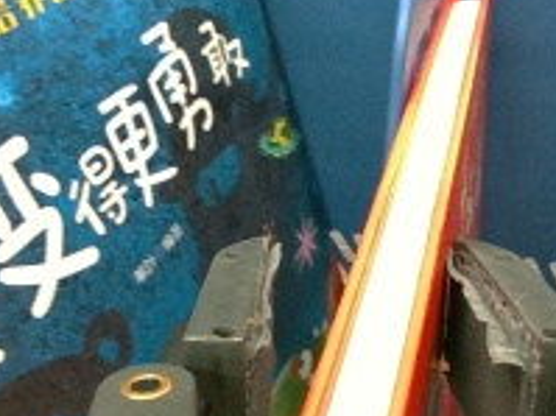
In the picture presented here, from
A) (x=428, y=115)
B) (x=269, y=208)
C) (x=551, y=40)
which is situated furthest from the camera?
(x=269, y=208)

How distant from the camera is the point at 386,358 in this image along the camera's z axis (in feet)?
0.201

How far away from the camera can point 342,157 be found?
24.1 centimetres

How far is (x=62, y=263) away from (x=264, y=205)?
0.090 meters

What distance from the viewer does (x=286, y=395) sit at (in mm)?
230

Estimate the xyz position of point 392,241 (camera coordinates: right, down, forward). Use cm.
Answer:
(1.5, 0.4, 7.6)

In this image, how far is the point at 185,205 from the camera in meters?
0.174

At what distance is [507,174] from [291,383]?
0.114 meters

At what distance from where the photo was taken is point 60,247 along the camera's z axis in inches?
5.30

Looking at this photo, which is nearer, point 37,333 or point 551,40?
point 37,333

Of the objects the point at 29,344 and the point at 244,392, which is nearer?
the point at 244,392

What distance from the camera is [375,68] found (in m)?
0.214

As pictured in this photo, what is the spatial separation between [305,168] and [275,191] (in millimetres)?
27

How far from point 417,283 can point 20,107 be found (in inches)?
3.65

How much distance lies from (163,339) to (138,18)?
0.084 m

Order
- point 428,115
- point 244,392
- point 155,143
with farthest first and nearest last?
1. point 155,143
2. point 428,115
3. point 244,392

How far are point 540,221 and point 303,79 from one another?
4.13 inches

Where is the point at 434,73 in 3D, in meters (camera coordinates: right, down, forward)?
(0.035, -0.029, 0.135)

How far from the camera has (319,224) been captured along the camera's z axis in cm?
25.4

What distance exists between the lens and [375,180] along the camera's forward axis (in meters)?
0.243

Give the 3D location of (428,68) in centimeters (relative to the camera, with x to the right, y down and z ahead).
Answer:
(3.4, -3.1, 13.5)

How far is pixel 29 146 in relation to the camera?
12.8 centimetres

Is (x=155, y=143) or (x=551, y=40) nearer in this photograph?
(x=155, y=143)
